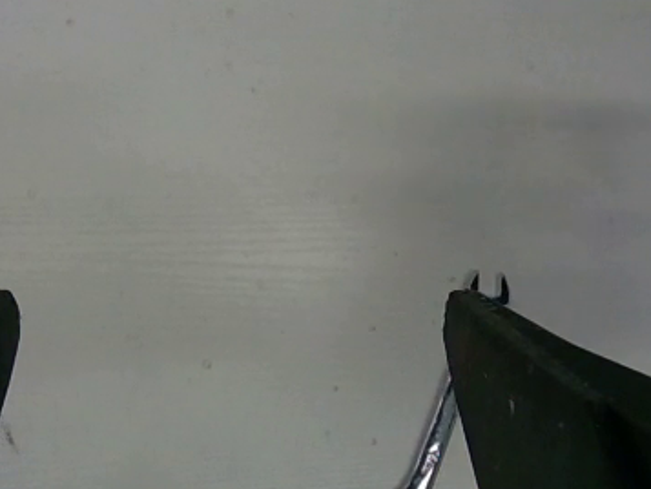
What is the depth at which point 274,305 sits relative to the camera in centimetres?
35.4

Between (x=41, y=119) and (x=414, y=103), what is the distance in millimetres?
196

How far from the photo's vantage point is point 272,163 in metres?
0.366

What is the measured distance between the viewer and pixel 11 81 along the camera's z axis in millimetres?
342

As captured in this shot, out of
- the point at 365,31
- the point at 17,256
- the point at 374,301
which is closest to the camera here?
the point at 17,256

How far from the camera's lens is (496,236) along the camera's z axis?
38.9cm

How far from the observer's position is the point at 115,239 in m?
0.341

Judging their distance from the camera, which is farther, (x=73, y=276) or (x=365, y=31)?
(x=365, y=31)

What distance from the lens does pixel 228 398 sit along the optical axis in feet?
1.119

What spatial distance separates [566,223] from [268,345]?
176 millimetres

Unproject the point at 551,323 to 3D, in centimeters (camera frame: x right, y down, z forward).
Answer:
(11.8, 4.1, 38.7)

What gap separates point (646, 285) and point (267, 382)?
0.215 metres

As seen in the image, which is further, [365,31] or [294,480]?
[365,31]

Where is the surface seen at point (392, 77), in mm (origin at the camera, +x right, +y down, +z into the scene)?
(36, -91, 391)

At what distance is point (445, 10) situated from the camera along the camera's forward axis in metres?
0.406

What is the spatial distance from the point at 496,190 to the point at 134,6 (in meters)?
0.217

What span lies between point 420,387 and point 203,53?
0.204m

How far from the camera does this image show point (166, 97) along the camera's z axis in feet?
1.178

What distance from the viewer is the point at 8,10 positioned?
1.139 feet

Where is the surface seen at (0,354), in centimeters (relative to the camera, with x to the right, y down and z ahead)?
(-6.4, 2.2, 13.6)

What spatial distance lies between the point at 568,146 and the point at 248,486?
0.820ft

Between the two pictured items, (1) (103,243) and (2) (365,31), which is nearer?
(1) (103,243)

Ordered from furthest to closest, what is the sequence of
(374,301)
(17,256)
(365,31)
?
(365,31) > (374,301) > (17,256)
